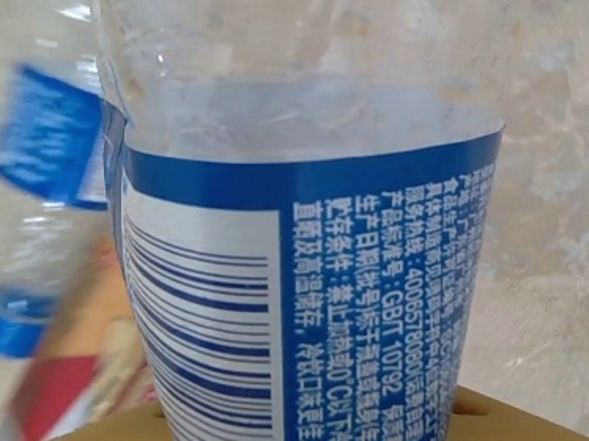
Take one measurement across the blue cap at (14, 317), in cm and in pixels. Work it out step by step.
Real size ~ 2.7 cm
Opposite edges: (6, 356), (20, 291)
Apparent size = sqrt((20 - 6)**2 + (356 - 291)**2) = 66 px
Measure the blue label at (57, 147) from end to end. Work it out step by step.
Real size ~ 4.1 cm
Opposite edges: (41, 199), (76, 88)
Apparent size = sqrt((76 - 41)**2 + (199 - 88)**2) = 116 px
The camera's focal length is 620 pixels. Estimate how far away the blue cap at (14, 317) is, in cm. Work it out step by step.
Distance = focal length * real size / apparent size = 620 * 2.7 / 66 = 25.4 cm
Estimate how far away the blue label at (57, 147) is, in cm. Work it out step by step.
Distance = focal length * real size / apparent size = 620 * 4.1 / 116 = 21.9 cm
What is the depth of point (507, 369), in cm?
21.6
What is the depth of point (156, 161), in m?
0.052
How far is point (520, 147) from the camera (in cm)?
21.7
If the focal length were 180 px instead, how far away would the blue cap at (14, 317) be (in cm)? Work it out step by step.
Distance = focal length * real size / apparent size = 180 * 2.7 / 66 = 7.4 cm
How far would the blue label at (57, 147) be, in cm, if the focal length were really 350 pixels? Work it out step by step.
Distance = focal length * real size / apparent size = 350 * 4.1 / 116 = 12.4 cm
